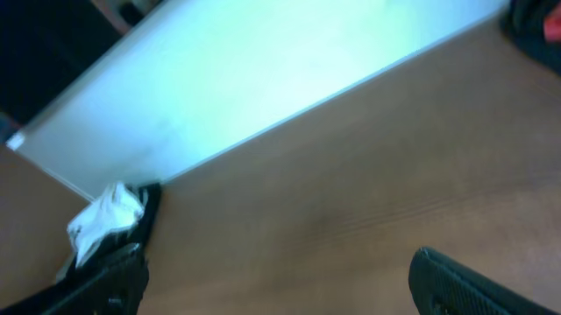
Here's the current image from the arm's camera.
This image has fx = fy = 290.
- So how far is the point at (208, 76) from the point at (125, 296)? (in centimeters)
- 69.6 cm.
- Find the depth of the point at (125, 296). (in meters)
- 0.082 m.
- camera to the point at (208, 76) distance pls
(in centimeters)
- 72.1 cm.
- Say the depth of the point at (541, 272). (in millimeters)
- 276 mm.
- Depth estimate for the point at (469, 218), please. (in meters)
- 0.347 m.
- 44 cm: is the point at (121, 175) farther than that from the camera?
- Yep.
